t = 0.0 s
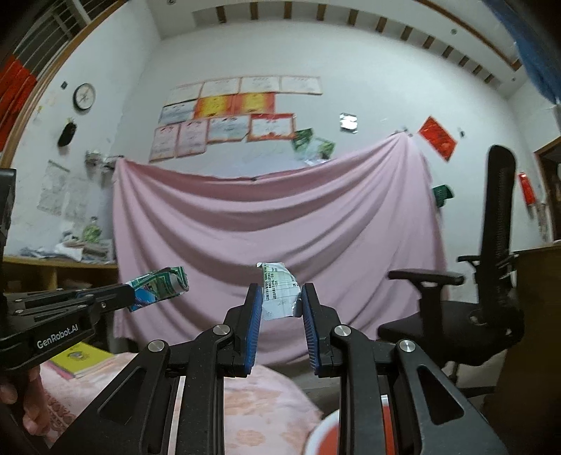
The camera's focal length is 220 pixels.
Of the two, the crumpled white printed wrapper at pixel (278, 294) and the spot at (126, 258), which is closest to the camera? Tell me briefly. the crumpled white printed wrapper at pixel (278, 294)
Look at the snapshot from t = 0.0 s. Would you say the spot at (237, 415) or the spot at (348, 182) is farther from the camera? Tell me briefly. It would be the spot at (348, 182).
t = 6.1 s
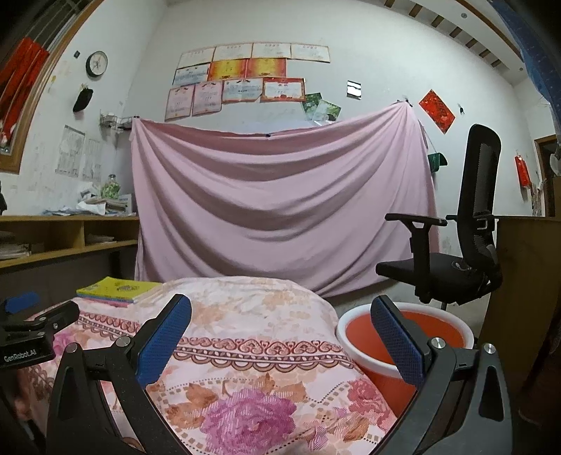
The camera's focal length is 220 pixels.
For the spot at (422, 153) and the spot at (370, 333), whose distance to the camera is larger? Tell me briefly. The farther one is the spot at (422, 153).
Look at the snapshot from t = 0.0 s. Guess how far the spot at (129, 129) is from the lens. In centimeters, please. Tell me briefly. Its depth is about 119.3 centimeters.
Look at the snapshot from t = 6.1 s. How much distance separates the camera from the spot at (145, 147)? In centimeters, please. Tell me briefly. Approximately 105.2 centimeters.
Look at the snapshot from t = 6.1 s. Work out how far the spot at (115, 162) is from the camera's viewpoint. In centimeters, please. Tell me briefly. The depth is 114.3 centimeters.
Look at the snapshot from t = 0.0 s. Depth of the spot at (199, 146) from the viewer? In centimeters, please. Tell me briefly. It's 115.8 centimeters away.
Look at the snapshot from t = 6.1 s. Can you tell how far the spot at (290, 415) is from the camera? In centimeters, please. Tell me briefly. About 13.3 centimeters from the camera.
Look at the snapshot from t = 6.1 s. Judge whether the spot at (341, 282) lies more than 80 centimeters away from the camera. yep
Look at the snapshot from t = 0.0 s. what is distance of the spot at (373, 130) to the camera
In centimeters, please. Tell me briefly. The camera is 118.2 centimeters from the spot at (373, 130).
